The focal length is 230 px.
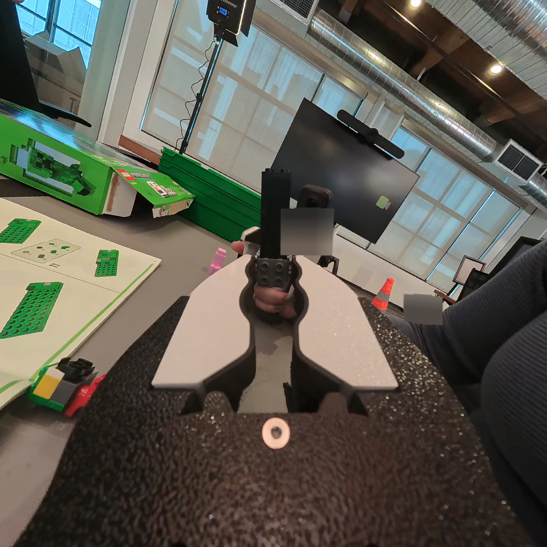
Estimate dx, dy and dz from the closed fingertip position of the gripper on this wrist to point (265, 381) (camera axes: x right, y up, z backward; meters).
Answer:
(-0.007, -0.107, -0.065)

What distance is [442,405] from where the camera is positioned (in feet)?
0.193

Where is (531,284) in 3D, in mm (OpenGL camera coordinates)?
(295, -12, -262)

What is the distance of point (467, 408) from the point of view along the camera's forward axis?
0.328 m

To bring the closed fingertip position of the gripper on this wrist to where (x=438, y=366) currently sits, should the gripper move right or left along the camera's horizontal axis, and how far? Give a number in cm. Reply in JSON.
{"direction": "right", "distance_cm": 24.7}

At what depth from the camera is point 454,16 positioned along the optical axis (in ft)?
6.187

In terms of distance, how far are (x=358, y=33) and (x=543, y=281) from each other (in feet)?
14.454

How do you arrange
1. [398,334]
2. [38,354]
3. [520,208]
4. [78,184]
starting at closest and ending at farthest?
[398,334], [38,354], [78,184], [520,208]

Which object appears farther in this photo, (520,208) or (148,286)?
(520,208)

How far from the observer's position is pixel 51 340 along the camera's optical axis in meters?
0.146

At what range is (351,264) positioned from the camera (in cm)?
443.8

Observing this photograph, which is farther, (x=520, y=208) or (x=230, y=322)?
(x=520, y=208)

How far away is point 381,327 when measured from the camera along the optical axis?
0.081 meters

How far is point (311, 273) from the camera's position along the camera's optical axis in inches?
4.30

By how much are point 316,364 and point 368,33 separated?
459.1cm

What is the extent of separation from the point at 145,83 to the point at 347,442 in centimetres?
482.1

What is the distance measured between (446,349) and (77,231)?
52.1 centimetres

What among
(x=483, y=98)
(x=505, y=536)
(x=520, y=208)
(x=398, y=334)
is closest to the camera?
(x=505, y=536)

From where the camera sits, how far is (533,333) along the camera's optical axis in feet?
0.743

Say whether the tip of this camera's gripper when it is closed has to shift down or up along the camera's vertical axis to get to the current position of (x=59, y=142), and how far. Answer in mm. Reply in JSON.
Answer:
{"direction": "up", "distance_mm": 165}

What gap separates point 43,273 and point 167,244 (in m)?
0.190

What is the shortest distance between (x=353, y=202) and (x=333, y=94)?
6.945 feet

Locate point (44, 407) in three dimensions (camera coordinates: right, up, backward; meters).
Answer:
(-0.118, -0.069, -0.118)

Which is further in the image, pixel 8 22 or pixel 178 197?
pixel 8 22

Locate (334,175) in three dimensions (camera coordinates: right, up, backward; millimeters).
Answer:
(728, 1173, -2759)

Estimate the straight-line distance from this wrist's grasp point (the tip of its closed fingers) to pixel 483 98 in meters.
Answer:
4.810

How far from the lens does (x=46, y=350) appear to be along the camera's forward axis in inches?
5.50
